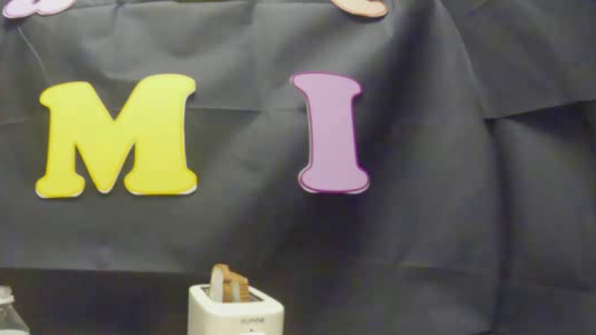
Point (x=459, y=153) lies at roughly 0.819 metres from the camera.
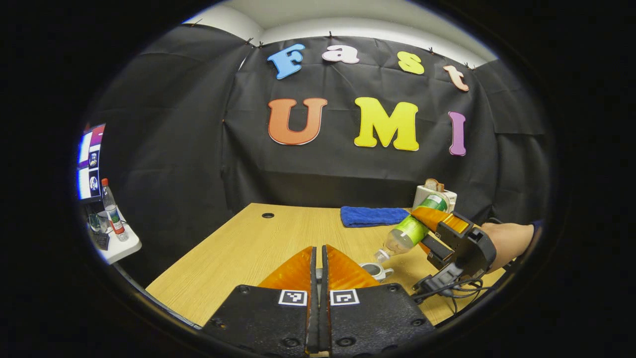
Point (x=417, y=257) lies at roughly 0.342 metres from the camera.
